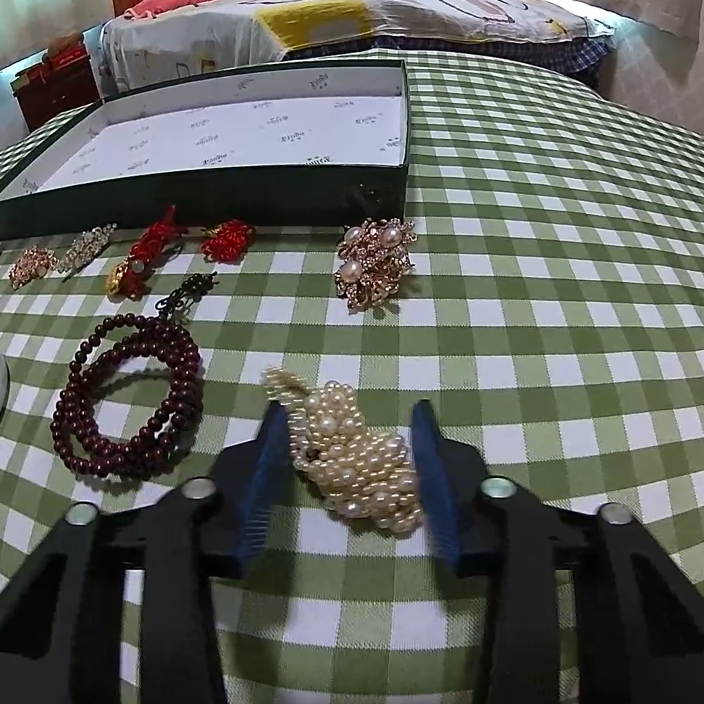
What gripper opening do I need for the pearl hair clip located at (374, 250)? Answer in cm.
3.0 centimeters.
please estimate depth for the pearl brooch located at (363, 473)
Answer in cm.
10.8 centimeters.
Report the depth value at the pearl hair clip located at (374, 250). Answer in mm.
166 millimeters.
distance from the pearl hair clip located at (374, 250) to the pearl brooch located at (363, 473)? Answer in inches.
3.6 inches.
